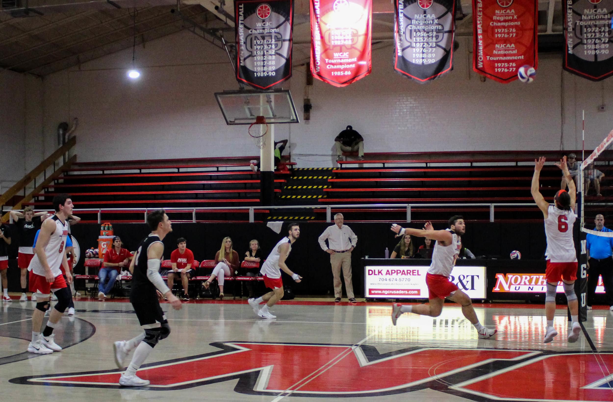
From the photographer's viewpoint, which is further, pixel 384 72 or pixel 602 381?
pixel 384 72

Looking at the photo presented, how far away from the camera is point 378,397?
17.6 feet

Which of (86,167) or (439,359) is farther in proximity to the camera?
(86,167)

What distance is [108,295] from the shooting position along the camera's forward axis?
48.6ft

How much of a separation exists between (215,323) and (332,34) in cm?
652

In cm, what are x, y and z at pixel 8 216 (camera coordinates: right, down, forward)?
(-1011, 54, 2048)

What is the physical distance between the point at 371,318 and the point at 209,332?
119 inches

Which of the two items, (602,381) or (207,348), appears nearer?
(602,381)

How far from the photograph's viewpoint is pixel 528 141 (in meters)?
21.4

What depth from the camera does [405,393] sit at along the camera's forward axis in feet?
18.1

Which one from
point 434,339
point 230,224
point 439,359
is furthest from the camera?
point 230,224

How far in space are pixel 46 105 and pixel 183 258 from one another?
14443 millimetres

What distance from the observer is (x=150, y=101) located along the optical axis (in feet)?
78.7

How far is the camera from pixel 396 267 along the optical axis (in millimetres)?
13102

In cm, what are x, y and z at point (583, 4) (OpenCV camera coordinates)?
(553, -392, 1204)

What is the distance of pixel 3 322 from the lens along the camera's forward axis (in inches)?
405

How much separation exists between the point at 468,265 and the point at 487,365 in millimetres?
6289

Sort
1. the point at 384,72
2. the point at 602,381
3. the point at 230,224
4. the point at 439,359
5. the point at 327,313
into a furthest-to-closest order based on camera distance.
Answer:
the point at 384,72 → the point at 230,224 → the point at 327,313 → the point at 439,359 → the point at 602,381

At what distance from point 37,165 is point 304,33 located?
12.5 metres

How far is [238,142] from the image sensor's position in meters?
23.2

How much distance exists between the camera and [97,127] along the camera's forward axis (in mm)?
24469

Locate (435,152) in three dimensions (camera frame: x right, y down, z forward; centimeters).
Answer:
(464, -175, 2177)

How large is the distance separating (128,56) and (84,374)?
1998 cm
